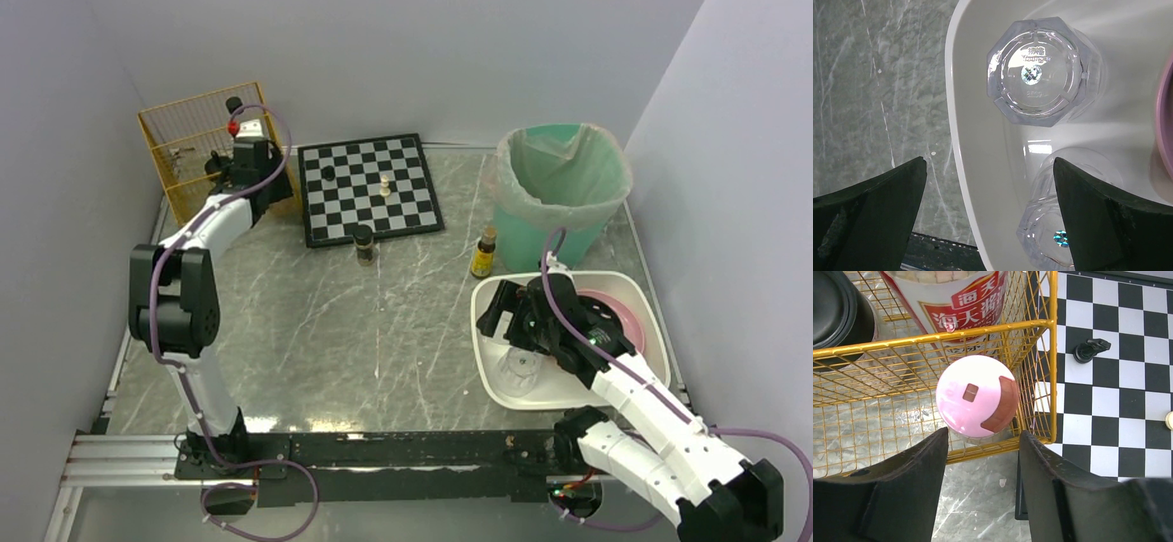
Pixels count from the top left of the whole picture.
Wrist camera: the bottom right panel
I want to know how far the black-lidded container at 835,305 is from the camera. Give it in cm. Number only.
12.1
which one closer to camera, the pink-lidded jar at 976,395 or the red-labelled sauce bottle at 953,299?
red-labelled sauce bottle
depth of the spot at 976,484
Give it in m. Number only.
0.261
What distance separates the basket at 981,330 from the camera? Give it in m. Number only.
0.121
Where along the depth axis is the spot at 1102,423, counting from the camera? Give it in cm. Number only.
26.4
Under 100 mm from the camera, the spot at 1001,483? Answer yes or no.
No
